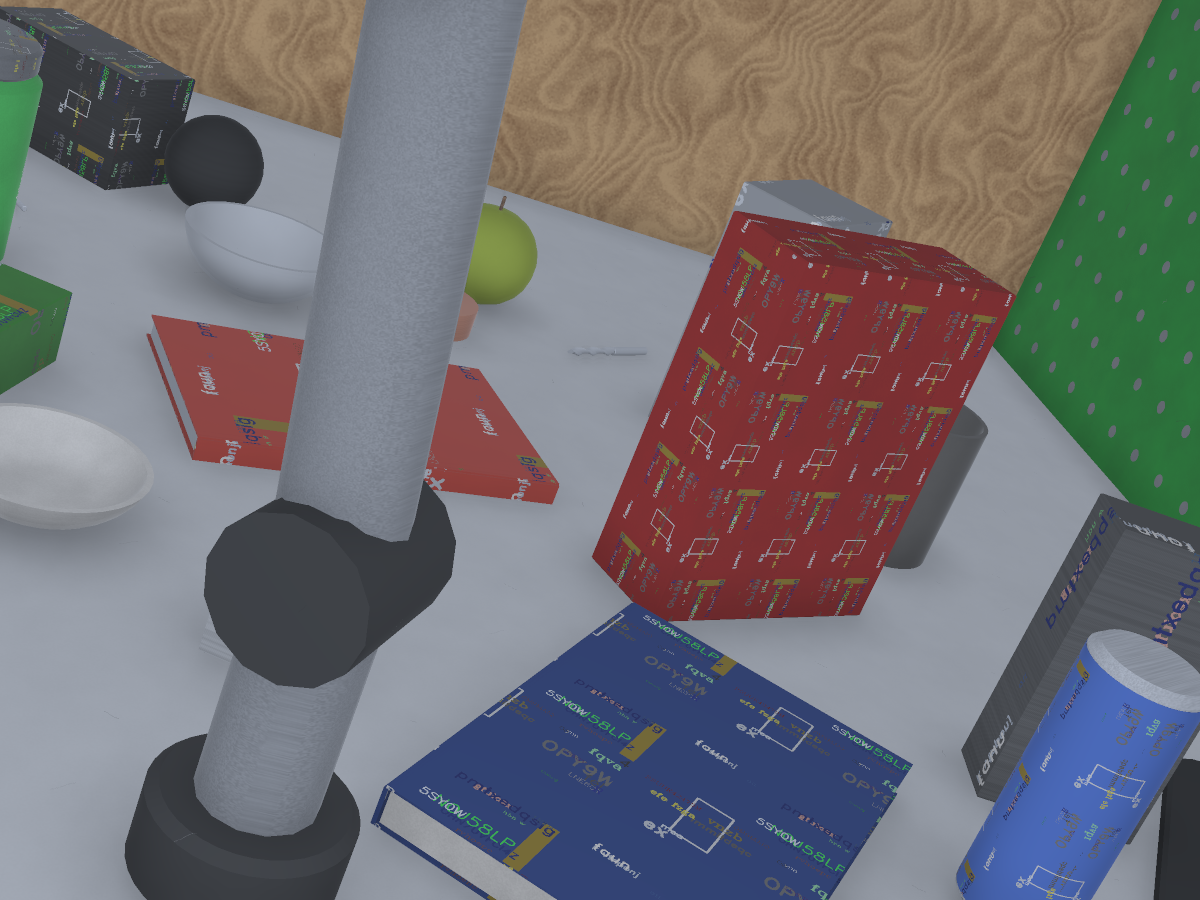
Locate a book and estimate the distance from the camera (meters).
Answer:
(645, 781), 0.667 meters

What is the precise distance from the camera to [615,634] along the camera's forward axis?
2.516 feet

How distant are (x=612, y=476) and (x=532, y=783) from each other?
0.36 metres

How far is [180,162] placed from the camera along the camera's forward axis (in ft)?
3.57

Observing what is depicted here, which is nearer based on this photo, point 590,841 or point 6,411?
point 590,841

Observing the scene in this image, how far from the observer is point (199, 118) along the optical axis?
3.613ft

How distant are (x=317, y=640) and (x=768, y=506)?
38.5cm

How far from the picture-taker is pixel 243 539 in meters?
0.48

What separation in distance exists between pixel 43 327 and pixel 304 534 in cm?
39.9

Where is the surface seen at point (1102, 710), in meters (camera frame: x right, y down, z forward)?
(0.200, 0.104, 0.649)

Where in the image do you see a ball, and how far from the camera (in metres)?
(213, 161), 1.086 metres

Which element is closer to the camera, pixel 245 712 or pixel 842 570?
pixel 245 712

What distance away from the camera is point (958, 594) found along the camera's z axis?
1.00 m

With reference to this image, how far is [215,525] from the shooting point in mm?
762

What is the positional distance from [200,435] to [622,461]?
28.7 centimetres

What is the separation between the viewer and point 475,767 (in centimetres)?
63.4

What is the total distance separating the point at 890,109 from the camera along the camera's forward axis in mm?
1459

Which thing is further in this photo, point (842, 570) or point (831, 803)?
point (842, 570)

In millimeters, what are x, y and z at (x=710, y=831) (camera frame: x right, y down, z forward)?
(44, 152, 652)
